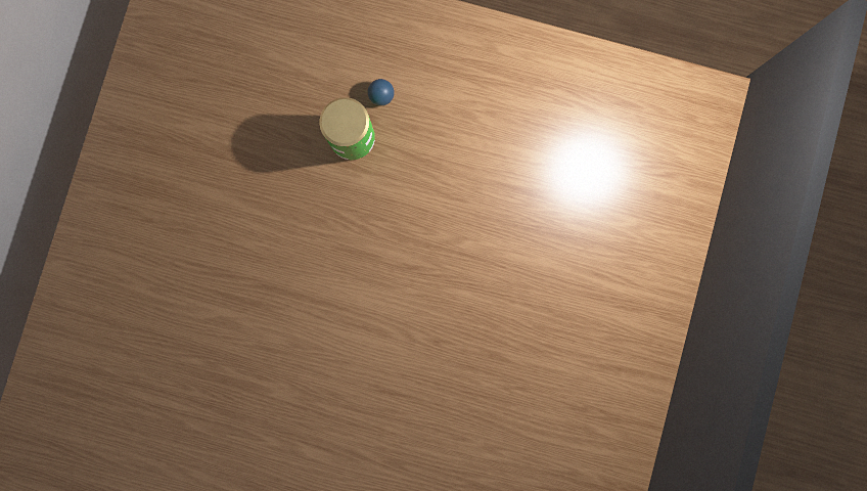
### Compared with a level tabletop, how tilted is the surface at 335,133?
0 deg

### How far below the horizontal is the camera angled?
85 deg

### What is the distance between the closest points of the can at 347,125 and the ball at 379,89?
1.0 inches

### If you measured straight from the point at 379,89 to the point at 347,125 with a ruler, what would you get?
4.3 inches

